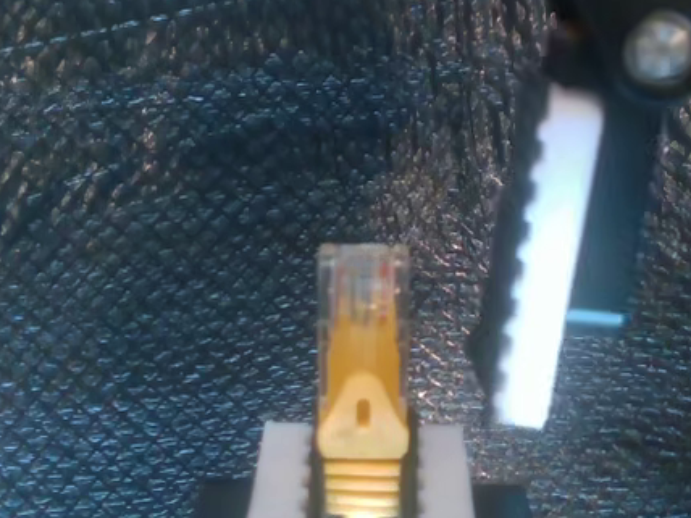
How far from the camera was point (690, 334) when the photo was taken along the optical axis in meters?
0.448

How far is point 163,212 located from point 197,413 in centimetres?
9.2

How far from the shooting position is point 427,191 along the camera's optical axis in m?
0.448

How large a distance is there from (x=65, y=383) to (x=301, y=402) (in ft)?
0.345

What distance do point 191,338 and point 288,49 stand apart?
0.138m

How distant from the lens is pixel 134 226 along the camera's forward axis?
0.446m

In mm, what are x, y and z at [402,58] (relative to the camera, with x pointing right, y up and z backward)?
(26, 91, -447)

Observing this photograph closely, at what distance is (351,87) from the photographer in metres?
0.446

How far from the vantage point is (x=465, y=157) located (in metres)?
0.448

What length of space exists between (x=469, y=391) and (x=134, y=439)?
151 millimetres

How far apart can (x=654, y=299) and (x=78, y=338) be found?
26.1 centimetres

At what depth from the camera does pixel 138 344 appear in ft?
1.462

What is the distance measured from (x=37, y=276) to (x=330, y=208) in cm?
13.4

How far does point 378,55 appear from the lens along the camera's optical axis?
44.6 cm

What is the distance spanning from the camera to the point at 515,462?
443 mm

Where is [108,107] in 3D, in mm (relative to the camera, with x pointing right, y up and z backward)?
(-106, 68, -446)

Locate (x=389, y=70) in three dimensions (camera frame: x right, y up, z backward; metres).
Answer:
(0.020, 0.086, -0.446)

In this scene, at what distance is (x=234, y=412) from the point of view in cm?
44.4
